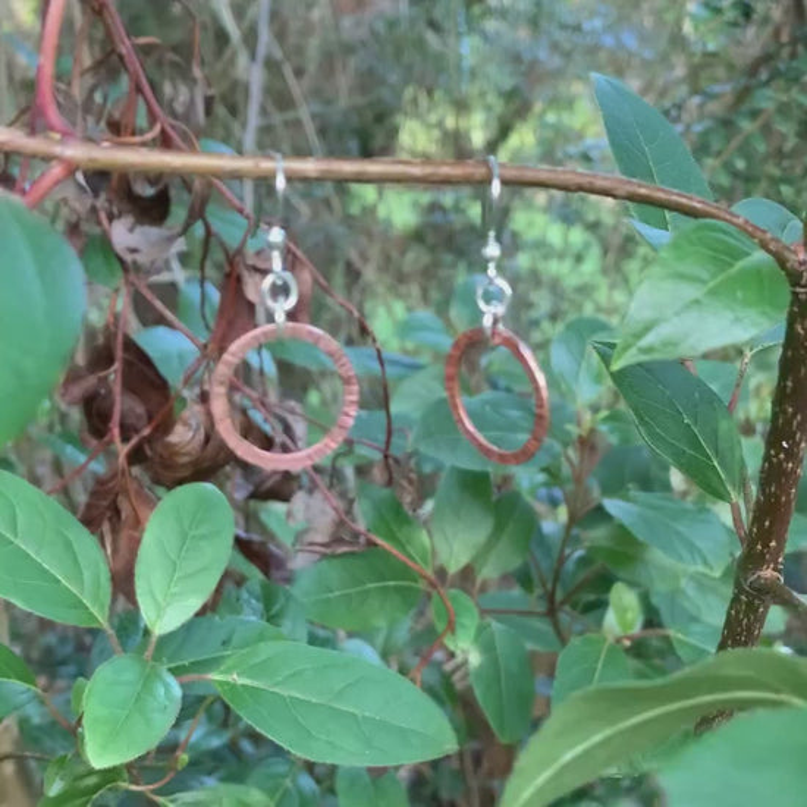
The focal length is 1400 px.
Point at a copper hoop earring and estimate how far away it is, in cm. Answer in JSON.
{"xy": [239, 348], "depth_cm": 19.3}
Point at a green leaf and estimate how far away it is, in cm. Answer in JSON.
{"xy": [333, 706], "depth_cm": 19.4}
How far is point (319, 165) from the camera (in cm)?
17.0
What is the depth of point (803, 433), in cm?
17.6
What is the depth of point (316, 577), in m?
0.253
